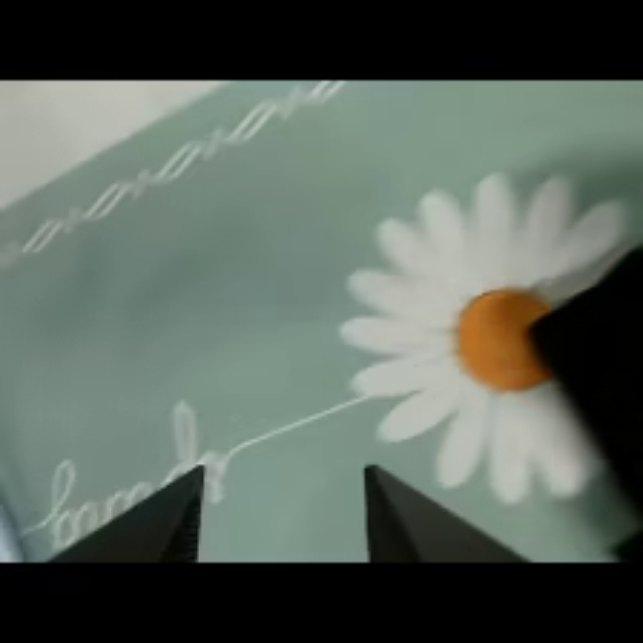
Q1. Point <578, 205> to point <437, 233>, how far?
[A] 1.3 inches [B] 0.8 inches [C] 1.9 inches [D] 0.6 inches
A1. [C]

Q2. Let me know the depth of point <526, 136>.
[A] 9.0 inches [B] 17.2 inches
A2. [A]

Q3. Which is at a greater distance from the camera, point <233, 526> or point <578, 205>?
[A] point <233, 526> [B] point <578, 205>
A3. [A]

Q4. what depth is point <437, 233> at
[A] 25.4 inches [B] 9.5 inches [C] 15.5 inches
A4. [B]

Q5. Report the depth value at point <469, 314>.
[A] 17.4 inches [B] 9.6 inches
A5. [B]

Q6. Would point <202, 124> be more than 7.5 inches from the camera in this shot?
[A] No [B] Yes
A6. [B]

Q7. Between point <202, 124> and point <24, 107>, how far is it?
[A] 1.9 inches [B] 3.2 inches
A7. [B]

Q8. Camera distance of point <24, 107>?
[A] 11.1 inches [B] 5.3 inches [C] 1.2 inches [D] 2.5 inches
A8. [A]

